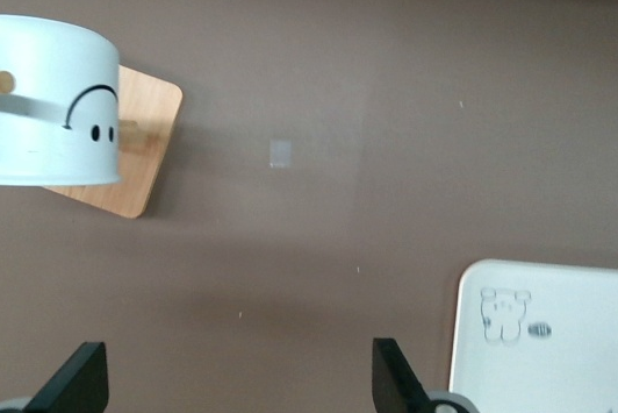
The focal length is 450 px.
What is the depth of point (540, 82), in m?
0.52
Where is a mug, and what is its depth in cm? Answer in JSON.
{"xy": [49, 133], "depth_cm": 23.7}
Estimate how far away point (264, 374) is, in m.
0.52
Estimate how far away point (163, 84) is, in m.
0.51
